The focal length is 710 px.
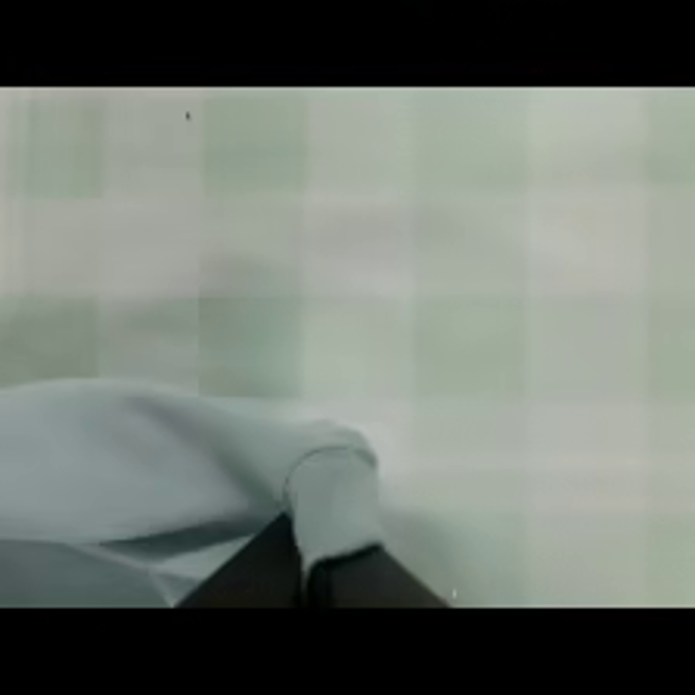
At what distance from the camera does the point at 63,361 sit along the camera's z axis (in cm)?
26.4

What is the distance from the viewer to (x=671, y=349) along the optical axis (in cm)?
23.4

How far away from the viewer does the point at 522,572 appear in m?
0.238

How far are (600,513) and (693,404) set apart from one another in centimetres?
4.6

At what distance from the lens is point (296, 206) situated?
0.258 meters

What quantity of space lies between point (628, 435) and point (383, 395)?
0.082m

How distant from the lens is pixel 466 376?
24.6cm

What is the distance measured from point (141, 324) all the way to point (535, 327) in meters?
0.140

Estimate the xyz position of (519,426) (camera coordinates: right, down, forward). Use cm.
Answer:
(7.4, 1.4, 24.2)

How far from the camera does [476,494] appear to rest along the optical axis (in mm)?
242

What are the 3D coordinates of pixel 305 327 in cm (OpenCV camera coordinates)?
(0.1, -2.1, 25.5)

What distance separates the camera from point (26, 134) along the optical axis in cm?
27.4

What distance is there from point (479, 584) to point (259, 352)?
0.362ft

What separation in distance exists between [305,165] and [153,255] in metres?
0.065

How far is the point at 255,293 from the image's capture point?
257 mm

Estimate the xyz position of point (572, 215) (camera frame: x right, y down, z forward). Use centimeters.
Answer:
(9.4, -5.9, 24.7)

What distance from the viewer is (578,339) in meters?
0.240

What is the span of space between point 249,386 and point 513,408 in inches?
3.62
